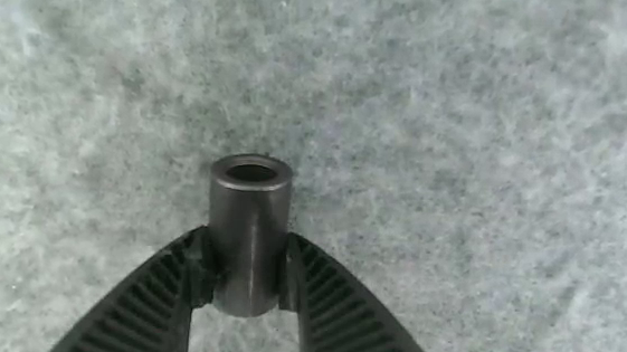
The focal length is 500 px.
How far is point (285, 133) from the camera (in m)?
0.131
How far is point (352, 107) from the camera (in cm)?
12.9
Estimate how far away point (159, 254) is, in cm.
11.4
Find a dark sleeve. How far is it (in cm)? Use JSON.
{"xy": [249, 199], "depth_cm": 11.1}
